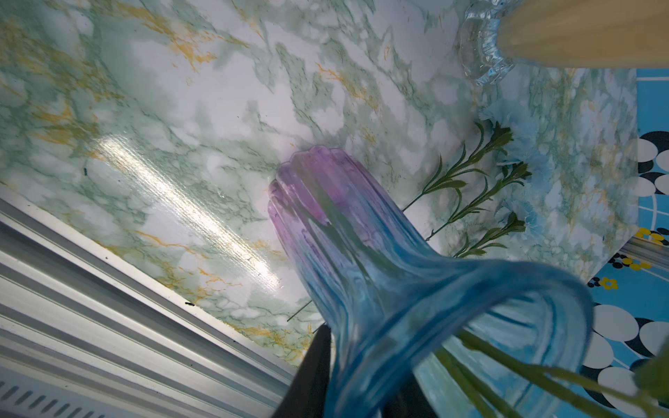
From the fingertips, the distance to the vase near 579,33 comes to 24.7 centimeters.
